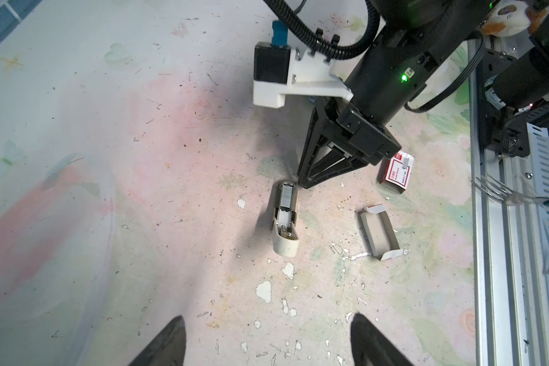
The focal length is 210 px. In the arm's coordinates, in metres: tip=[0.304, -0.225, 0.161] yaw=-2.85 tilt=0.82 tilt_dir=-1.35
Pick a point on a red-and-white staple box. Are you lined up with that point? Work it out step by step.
Red-and-white staple box: at (397, 175)
Where the gripper would land if lowered vertically: (254, 300)
Gap right in the image ~ 0.189 m
Gap up in the image ~ 0.140 m
Image right, in the arm's axes = (cos(yaw), sin(yaw)) = (cos(-2.85), sin(-2.85)) = (-0.958, -0.287)
Image up, in the arm's axes = (-sin(yaw), cos(yaw)) = (0.287, -0.958)
Move = gap right * image right + gap up * image up = 0.189 * (-0.958, -0.287) + 0.140 * (0.287, -0.958) = (-0.141, -0.188) m
New position = tip + move = (0.304, -0.225) + (-0.141, -0.188) = (0.163, -0.413) m
Length of the move = sqrt((-0.141)**2 + (-0.188)**2) = 0.235 m
Lined up (within 0.02 m)? 0.235 >= 0.02, so no
